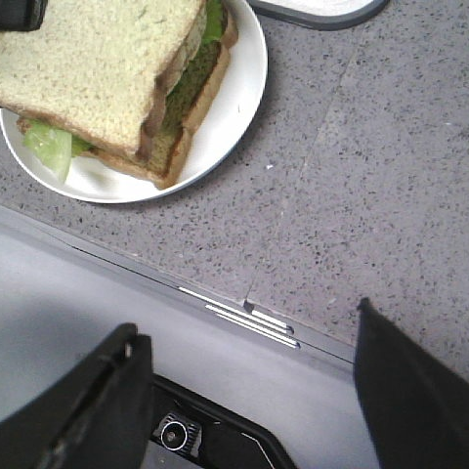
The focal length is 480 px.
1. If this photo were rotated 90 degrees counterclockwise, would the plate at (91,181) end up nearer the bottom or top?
bottom
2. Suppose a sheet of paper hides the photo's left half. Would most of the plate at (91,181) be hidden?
yes
